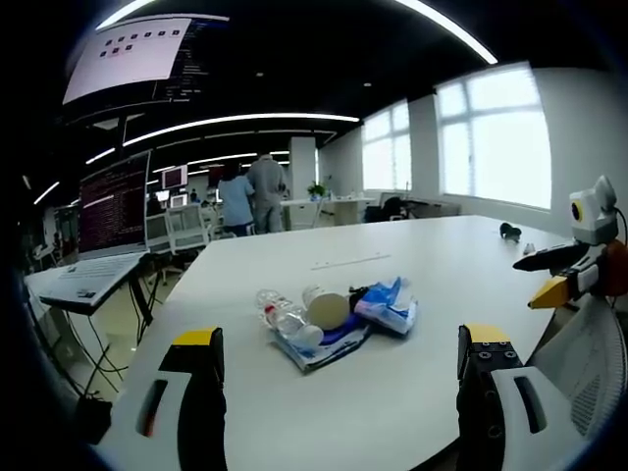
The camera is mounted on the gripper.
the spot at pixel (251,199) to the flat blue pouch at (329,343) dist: 8.8 ft
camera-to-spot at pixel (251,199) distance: 8.6 ft
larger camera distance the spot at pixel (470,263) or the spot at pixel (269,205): The spot at pixel (269,205)
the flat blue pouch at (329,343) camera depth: 1.0 ft
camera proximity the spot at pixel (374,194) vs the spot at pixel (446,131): The spot at pixel (446,131)
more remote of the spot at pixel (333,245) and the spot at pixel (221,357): The spot at pixel (333,245)
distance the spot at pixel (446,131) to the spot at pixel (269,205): 9.0 ft
